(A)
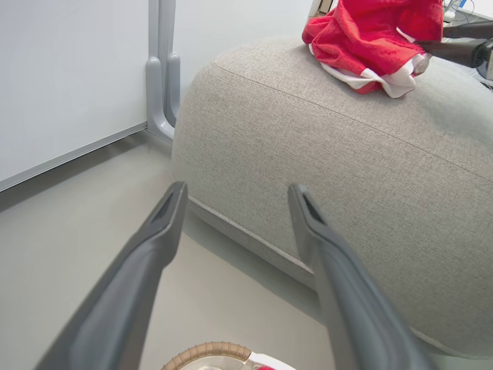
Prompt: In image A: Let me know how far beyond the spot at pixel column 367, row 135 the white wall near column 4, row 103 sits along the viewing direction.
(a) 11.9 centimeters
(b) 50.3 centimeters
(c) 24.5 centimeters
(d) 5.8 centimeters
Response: d

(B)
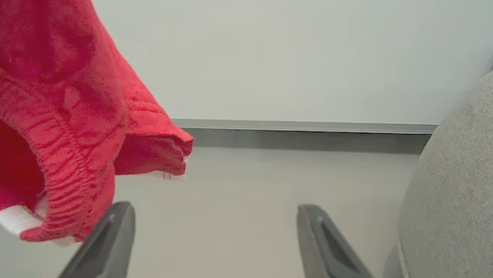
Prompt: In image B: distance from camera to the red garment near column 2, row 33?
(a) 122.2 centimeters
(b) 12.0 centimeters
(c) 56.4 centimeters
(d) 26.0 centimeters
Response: b

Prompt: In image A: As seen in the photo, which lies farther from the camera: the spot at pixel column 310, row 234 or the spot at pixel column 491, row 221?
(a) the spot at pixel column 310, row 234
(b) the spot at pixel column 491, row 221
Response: b

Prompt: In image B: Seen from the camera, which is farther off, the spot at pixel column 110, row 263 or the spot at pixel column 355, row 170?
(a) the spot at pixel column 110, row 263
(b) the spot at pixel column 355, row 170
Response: b

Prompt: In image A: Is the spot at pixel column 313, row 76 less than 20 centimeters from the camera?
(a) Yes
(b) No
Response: b

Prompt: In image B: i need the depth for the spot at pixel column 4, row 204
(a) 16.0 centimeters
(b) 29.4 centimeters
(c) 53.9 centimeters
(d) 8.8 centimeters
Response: a

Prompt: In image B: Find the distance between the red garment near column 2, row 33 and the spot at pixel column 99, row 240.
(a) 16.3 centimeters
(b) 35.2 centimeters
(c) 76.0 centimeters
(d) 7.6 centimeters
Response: d

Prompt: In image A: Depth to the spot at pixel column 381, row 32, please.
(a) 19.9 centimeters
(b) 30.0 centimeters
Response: b

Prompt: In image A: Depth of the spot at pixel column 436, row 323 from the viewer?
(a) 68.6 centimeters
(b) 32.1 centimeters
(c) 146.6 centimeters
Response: b

